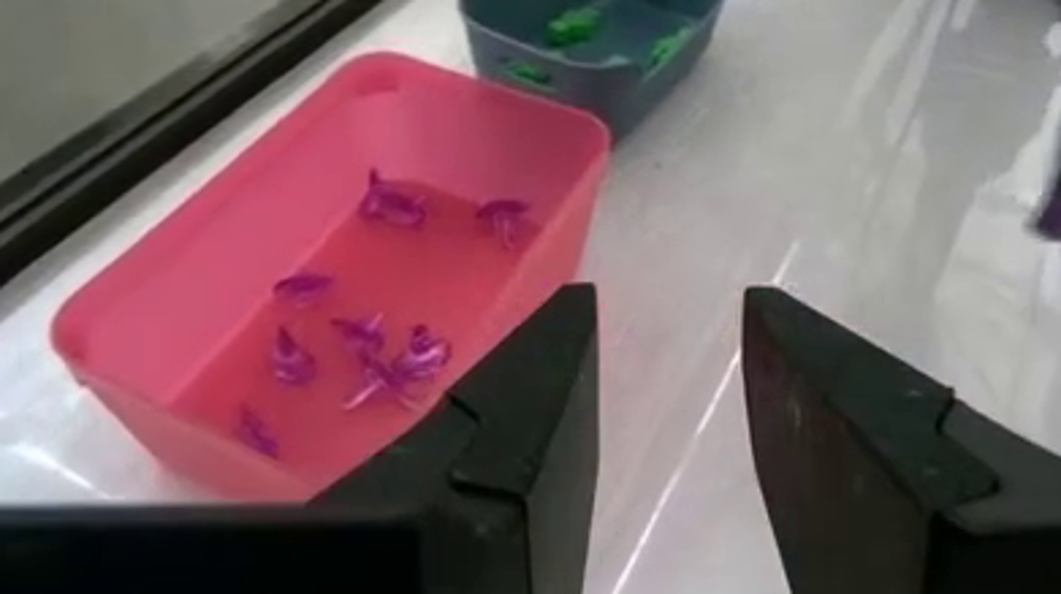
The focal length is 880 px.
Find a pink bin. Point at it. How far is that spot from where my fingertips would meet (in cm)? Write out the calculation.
Where the fingertips would meet: at (675, 325), depth ≈ 11.0 cm
Pink bin: at (166, 326), depth ≈ 32.1 cm
Ahead = object depth - fingertip depth = 32.1 - 11.0 = 21.1 cm
Right of the fingertips ≈ -16.7 cm
Down from the fingertips ≈ 3.8 cm
Total distance = √(ahead² + right² + down²) = √(21.1² + (-16.7)² + 3.8²) = 27.2 cm
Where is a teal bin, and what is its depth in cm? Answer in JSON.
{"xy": [590, 12], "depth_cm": 53.0}
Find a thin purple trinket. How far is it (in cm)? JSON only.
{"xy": [294, 362], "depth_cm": 33.9}
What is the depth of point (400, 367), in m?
0.34
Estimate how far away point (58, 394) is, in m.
0.33
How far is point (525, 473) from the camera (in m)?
0.06
